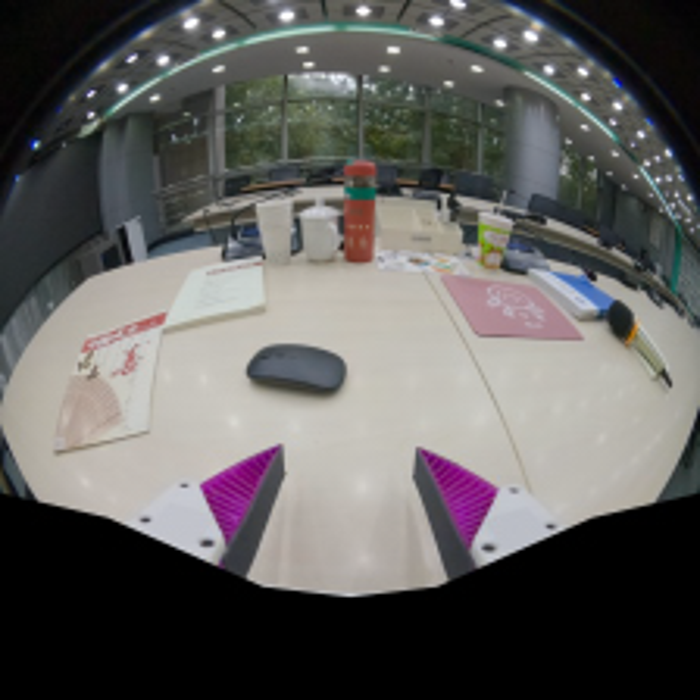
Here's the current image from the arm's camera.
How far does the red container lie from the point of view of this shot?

18.2 inches

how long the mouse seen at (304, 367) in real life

4.2 inches

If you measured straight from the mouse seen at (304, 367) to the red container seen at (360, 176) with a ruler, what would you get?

15.9 inches

